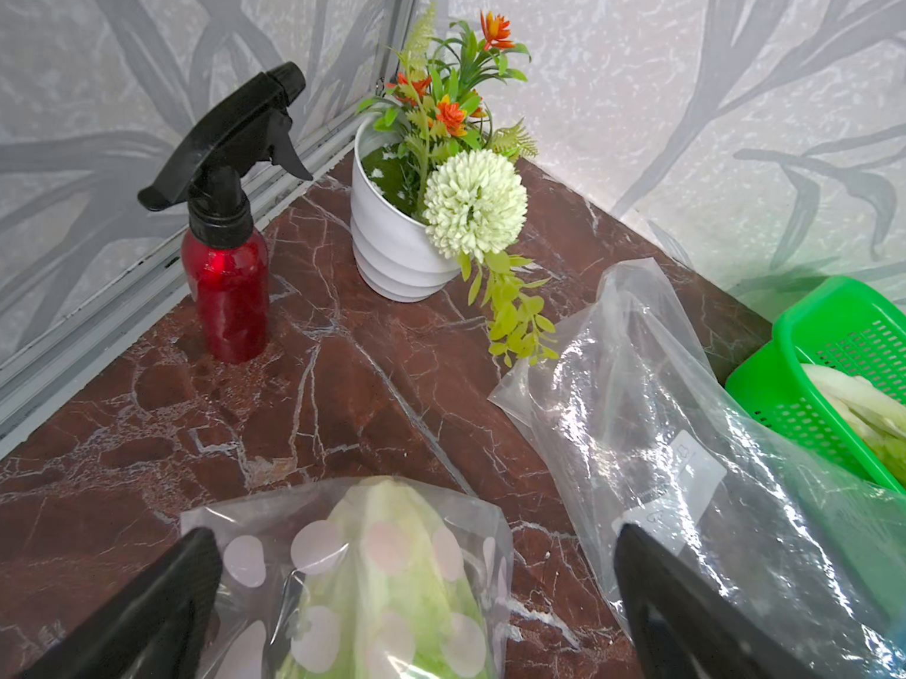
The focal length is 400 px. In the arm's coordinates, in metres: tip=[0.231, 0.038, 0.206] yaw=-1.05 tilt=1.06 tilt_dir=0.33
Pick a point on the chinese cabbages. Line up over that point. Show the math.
Chinese cabbages: pixel (386, 559)
Where the gripper would land: (336, 569)
Error right in the picture: about 0.023 m
Error up in the picture: about 0.004 m
Picture right, in the arm's axes = (cos(yaw), sin(yaw)) = (cos(-1.05), sin(-1.05)) = (0.498, -0.867)
Picture up, in the arm's axes = (-sin(yaw), cos(yaw)) = (0.867, 0.498)
Move = error right * picture right + error up * picture up = 0.023 * (0.498, -0.867) + 0.004 * (0.867, 0.498) = (0.015, -0.018) m
Target = tip + move = (0.231, 0.038) + (0.015, -0.018) = (0.246, 0.020) m
Distance to move = sqrt(0.015^2 + (-0.018)^2) = 0.023 m
Lined up before moving (within 0.02 m)? 0.023 >= 0.02, so no
